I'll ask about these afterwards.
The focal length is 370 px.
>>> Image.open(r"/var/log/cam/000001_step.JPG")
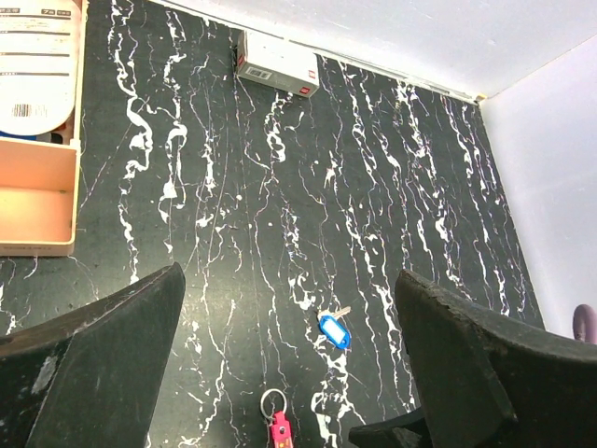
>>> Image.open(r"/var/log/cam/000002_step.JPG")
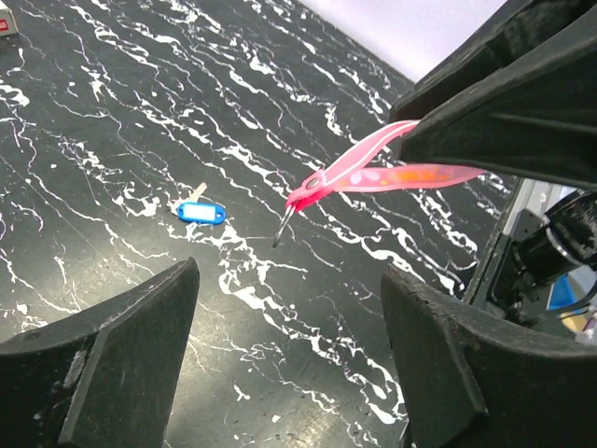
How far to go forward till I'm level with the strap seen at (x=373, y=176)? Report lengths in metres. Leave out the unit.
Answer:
0.041
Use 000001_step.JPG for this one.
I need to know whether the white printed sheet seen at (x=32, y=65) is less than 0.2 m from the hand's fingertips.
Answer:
No
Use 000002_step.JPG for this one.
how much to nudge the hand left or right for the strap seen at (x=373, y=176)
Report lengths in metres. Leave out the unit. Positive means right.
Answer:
+0.038
